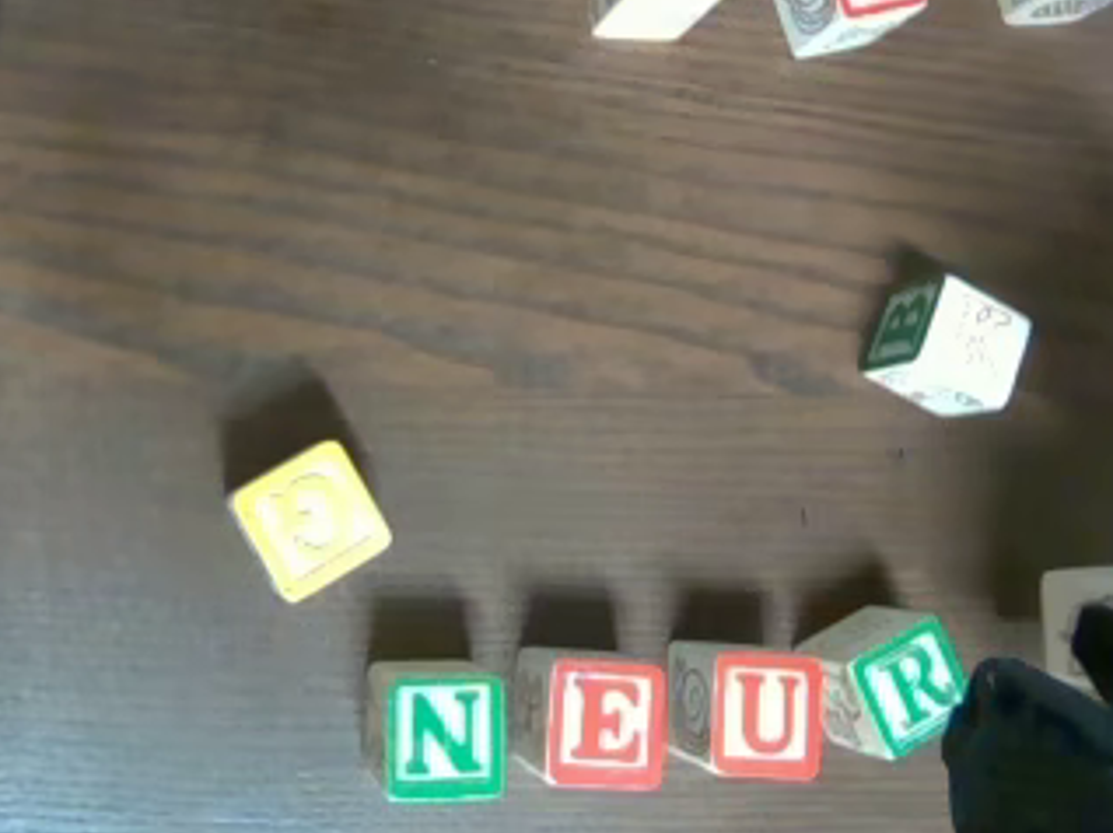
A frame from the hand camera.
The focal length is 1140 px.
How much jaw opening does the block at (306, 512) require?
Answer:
~3.1 cm
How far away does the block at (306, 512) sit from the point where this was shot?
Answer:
~27.9 cm
